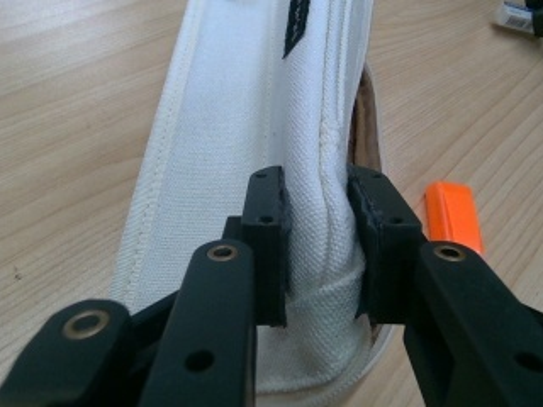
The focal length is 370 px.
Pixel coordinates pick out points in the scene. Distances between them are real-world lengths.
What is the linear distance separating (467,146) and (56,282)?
23.3 cm

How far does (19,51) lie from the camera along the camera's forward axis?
0.687 ft

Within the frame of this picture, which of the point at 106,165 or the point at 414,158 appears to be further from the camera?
the point at 414,158

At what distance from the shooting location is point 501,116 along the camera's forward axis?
0.24 metres

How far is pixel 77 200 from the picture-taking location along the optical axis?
173mm

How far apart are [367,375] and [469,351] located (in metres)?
0.11

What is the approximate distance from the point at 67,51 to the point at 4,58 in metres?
0.03

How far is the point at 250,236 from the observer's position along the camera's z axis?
0.08 metres

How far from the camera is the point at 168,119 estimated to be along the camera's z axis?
0.20m

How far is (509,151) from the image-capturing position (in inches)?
8.99

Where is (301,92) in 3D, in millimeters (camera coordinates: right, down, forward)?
(9, -34, 111)

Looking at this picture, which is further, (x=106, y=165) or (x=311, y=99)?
(x=106, y=165)

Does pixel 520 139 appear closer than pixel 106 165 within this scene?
No

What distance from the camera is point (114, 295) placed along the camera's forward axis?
15.1 centimetres

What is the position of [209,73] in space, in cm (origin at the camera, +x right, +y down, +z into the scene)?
(-3.5, -7.3, 21.1)

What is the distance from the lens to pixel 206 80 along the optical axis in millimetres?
208

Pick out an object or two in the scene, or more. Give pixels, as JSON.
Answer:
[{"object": "white pencil case", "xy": [272, 111]}]

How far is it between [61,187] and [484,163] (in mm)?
234
